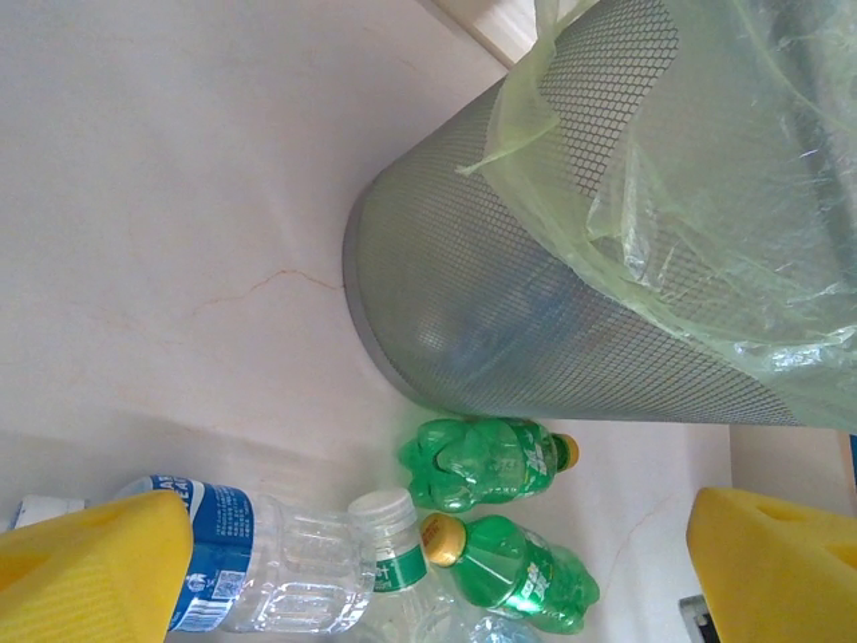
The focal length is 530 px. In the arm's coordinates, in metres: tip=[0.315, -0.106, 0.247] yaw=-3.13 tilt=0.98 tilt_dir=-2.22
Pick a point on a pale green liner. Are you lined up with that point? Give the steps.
Pale green liner: pixel (589, 268)
Going straight down, the gripper lands at: (125, 485)
Offset right in the image ≈ 0.109 m
Offset up in the image ≈ 0.082 m
Image right, in the arm's axes = (cos(yaw), sin(yaw)) = (cos(-3.13), sin(-3.13)) = (-1.000, -0.012)
Image up, in the arm's axes = (-sin(yaw), cos(yaw)) = (0.012, -1.000)
Move = offset right × image right + offset up × image up = 0.109 × (-1.000, -0.012) + 0.082 × (0.012, -1.000) = (-0.108, -0.083) m
Target = tip + move = (0.315, -0.106) + (-0.108, -0.083) = (0.207, -0.189) m
Length of the move = √((-0.108)² + (-0.083)²) = 0.136 m
Lined up (within 0.02 m)? 0.136 ≥ 0.02, so no
